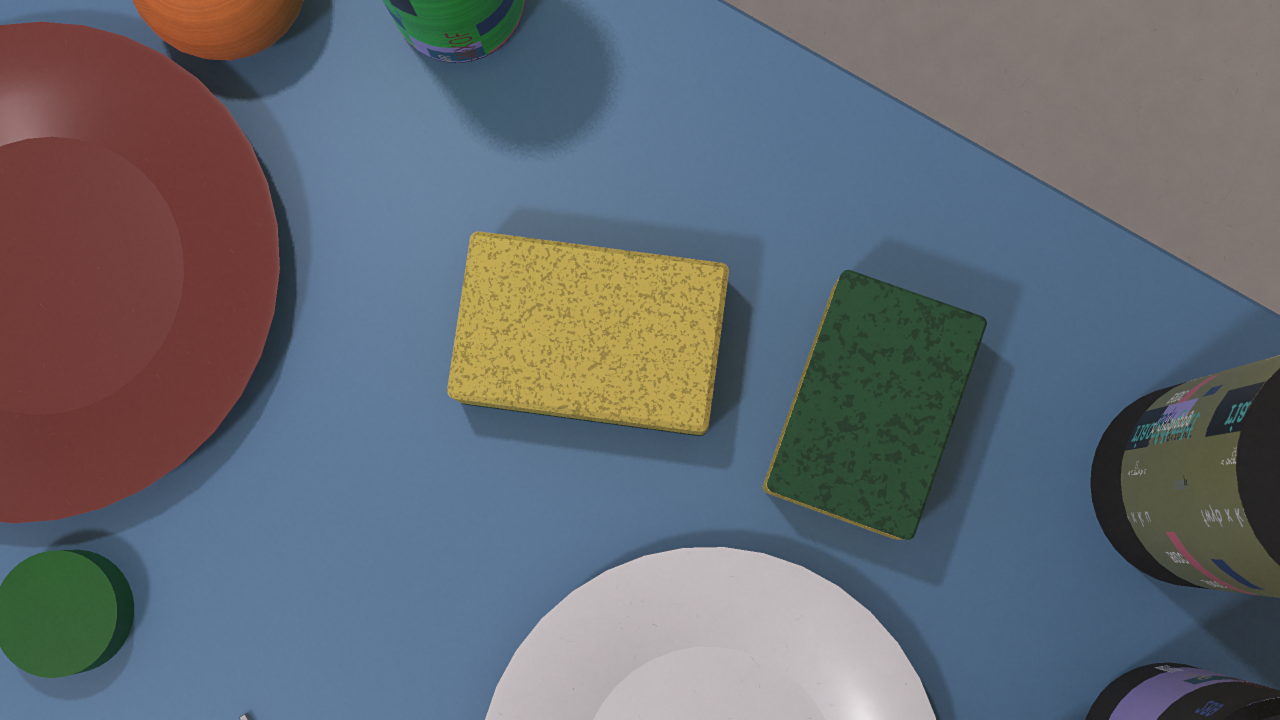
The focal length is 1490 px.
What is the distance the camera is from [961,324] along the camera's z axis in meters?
0.538

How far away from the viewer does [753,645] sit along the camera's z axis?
0.557 m

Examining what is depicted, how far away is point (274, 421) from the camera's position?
577mm

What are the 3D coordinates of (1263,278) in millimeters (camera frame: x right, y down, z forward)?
(580, -76, 1388)

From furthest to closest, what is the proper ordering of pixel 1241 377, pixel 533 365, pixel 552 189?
pixel 552 189 > pixel 533 365 > pixel 1241 377

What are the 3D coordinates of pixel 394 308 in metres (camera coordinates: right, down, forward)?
(-0.096, -0.020, 0.580)

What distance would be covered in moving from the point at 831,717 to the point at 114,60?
371mm

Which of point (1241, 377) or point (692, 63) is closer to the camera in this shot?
point (1241, 377)

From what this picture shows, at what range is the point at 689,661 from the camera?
21.97 inches

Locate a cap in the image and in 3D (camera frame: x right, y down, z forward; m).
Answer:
(64, 612), at (-0.214, 0.094, 0.553)

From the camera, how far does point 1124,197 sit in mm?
1400

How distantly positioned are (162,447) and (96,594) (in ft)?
0.194

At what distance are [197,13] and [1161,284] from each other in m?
0.375

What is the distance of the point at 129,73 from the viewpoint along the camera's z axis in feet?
1.896

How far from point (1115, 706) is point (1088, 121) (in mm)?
981

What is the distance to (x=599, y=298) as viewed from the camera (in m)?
0.548

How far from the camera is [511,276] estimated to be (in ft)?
1.804

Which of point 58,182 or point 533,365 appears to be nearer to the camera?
point 533,365
